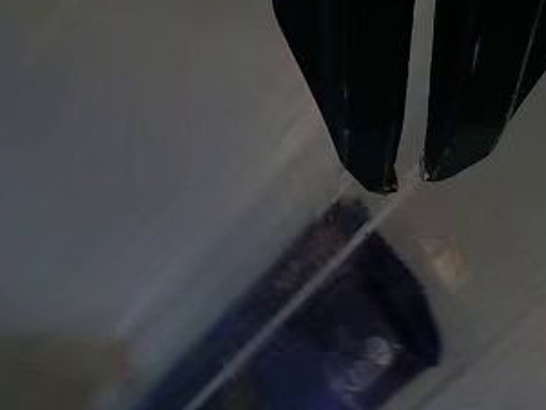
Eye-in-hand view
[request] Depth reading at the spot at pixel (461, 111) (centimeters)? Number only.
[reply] 8.4
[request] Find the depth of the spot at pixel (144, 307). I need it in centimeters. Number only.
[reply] 25.3
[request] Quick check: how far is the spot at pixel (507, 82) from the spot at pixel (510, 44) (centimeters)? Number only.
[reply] 0.5
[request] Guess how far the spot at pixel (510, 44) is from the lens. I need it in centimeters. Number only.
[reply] 7.5
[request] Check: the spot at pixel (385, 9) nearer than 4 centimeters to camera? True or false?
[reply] False.
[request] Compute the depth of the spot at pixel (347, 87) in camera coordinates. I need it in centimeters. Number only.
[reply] 8.0
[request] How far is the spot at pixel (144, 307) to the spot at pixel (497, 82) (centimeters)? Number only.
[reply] 19.3
